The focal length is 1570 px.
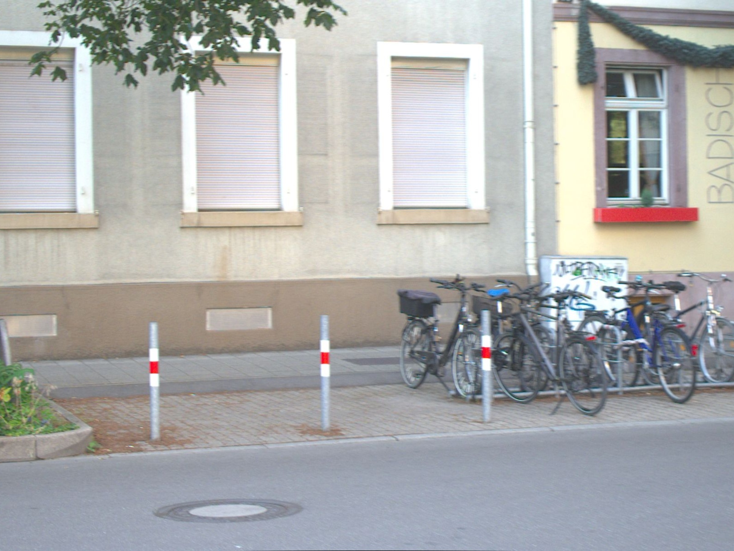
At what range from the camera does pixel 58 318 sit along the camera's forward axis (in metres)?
18.4

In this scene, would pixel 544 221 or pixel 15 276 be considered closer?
pixel 15 276

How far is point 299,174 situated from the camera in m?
19.4

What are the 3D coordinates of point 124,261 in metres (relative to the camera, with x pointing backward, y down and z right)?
(-18.63, -0.16, -2.87)

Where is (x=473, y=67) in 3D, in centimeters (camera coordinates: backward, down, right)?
(-2019, -266, 137)

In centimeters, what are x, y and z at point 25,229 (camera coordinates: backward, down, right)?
(-1826, -52, -396)

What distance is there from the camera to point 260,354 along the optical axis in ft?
61.6

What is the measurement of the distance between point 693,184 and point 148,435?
10623 millimetres

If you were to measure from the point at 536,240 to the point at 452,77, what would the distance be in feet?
7.74

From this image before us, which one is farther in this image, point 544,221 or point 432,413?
point 544,221

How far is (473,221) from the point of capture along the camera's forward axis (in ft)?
65.7

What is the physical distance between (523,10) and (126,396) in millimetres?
7717

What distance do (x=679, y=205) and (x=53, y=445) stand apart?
37.2 feet

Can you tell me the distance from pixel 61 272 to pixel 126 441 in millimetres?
6037

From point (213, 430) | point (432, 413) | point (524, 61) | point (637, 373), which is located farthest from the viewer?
point (524, 61)

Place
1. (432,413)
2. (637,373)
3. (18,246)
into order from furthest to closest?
(18,246)
(637,373)
(432,413)

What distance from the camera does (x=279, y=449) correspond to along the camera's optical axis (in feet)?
39.9

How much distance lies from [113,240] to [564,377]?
653cm

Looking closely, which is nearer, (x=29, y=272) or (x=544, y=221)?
(x=29, y=272)

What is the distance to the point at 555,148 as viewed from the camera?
2045 cm

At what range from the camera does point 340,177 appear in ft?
63.8

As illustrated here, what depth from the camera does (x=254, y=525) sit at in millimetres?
8560

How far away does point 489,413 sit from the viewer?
1427cm
